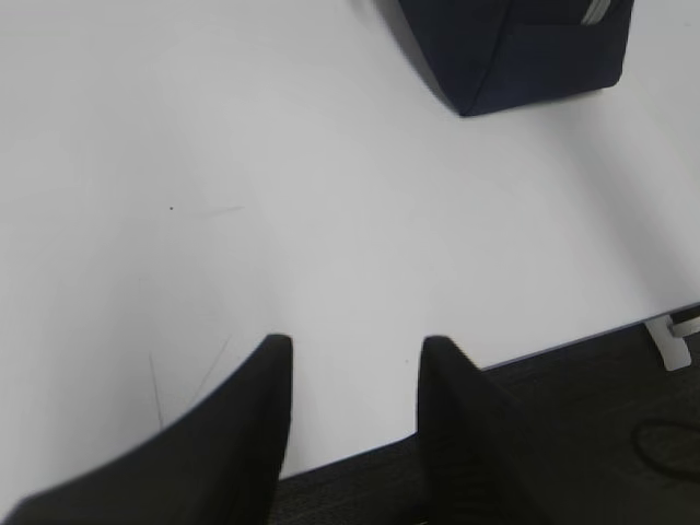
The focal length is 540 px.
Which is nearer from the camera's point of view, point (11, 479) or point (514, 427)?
point (514, 427)

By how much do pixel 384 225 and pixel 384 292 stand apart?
0.050 m

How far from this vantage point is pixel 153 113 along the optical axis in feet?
1.335

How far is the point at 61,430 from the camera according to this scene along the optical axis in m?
0.304

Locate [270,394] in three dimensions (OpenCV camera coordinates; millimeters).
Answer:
(-13, 25, 91)

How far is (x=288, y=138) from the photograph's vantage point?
40.3 centimetres

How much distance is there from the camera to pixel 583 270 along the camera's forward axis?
0.365 m

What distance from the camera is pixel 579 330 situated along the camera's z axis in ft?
1.135

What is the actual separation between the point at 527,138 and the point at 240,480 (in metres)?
0.393

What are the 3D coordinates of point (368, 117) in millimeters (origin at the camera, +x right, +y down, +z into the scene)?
(14, -98, 416)

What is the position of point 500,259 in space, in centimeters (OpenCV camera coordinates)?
(10.2, 1.0, 36.6)

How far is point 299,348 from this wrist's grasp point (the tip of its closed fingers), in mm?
216

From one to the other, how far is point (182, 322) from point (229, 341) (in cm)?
3.2

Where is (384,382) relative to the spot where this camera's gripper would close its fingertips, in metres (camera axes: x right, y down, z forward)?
(0.019, 0.051, 0.204)

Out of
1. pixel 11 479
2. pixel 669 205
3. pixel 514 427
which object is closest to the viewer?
pixel 514 427

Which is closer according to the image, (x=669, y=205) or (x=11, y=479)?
(x=11, y=479)

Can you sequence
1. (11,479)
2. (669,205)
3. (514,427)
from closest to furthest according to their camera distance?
1. (514,427)
2. (11,479)
3. (669,205)

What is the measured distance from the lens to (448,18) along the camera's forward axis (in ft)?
1.257

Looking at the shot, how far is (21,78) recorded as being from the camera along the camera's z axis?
415mm

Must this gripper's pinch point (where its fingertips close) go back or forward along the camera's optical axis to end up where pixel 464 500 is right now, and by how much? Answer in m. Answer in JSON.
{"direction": "back", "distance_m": 0.037}

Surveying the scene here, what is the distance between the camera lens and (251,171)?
0.388 m

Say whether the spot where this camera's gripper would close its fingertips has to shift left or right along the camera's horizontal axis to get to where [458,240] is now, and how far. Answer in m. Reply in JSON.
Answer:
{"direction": "right", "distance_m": 0.073}

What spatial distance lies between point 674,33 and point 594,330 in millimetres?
297

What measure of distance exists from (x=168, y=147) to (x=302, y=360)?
0.187 metres

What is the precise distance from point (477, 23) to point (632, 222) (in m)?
0.177

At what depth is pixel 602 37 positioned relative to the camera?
0.370m
